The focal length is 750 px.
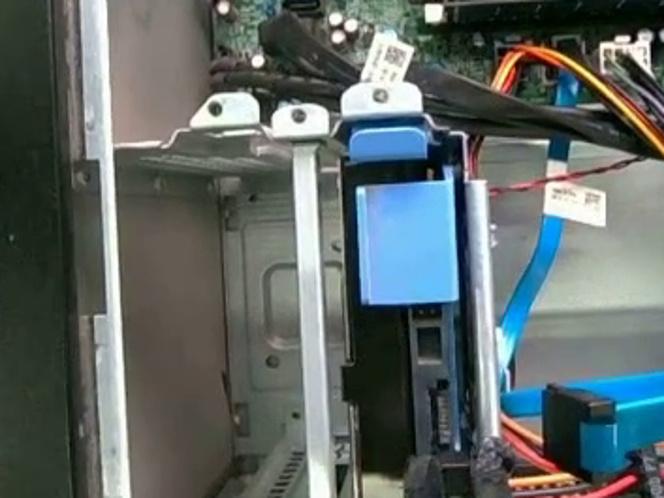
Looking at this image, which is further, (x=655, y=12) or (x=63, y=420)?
(x=655, y=12)

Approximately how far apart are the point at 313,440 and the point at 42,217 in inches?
2.89

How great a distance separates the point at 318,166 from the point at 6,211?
0.208 feet

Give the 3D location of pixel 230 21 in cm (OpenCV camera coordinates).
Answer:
(-4.0, -9.2, 30.0)

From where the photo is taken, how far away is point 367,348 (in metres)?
0.166

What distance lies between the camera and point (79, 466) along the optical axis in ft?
0.515

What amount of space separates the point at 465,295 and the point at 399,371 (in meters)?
0.023

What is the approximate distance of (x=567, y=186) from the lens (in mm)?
252

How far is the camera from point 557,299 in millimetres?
311

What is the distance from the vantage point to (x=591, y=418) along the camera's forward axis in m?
0.164

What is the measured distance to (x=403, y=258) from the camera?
0.524 feet

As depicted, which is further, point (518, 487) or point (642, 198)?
point (642, 198)

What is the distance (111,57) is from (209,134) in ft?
0.212

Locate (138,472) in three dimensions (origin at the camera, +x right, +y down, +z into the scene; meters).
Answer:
(-0.052, 0.061, 0.213)

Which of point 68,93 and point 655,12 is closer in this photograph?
point 68,93

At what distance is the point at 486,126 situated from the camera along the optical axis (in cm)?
23.7

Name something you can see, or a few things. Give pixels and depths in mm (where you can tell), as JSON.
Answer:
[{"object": "disk", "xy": [407, 235], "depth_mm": 159}, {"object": "blue data cable", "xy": [636, 404]}]

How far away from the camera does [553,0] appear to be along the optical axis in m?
0.259
